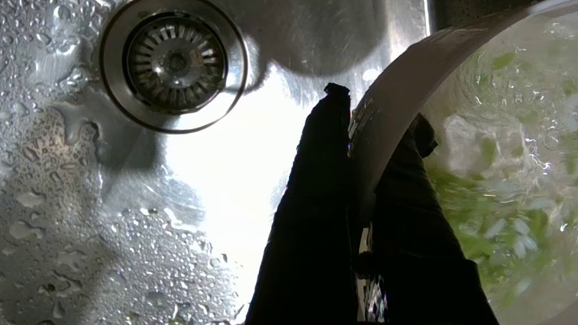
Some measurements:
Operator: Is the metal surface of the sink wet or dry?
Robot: The metal surface of the sink is wet.
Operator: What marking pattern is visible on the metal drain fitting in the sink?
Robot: The drain fitting has a ring of narrow slots radiating around its centre.
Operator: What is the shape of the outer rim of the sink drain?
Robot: Circular.
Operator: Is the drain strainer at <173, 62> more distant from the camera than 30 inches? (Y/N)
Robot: N
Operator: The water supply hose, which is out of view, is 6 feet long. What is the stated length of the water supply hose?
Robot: The stated length of the water supply hose is 6 feet.
